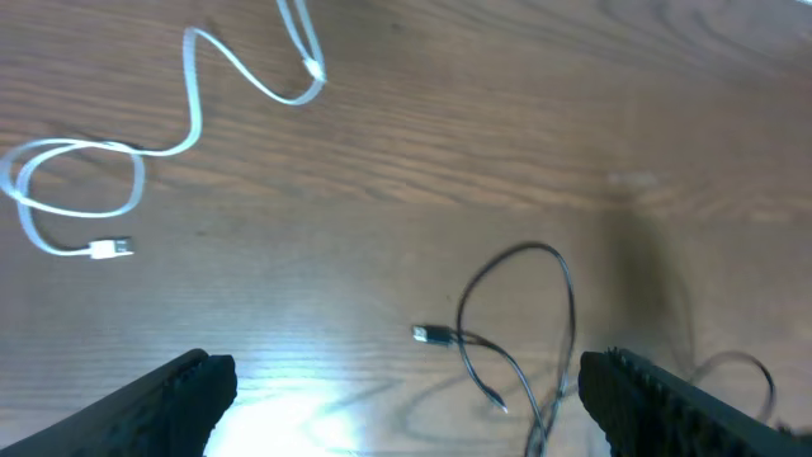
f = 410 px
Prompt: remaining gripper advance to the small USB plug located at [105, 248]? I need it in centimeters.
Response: Close to 21.8 cm.

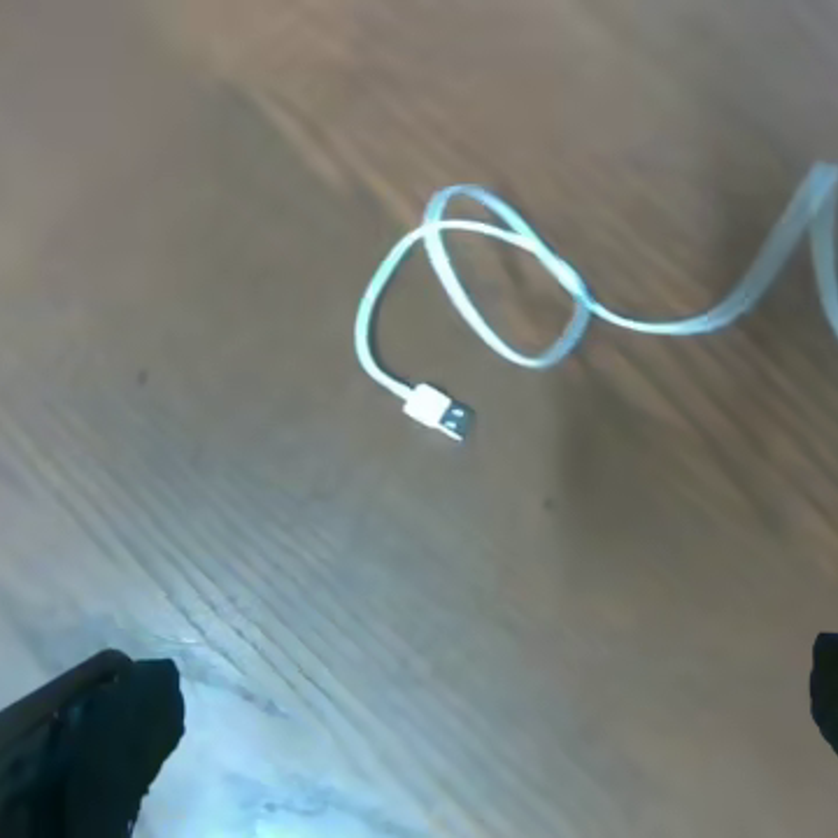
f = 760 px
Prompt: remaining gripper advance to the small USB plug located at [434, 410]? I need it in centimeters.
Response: Close to 21.6 cm.

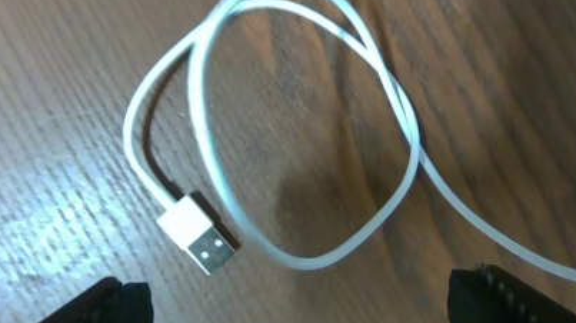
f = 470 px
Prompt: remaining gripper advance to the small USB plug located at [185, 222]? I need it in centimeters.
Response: Close to 5.7 cm.

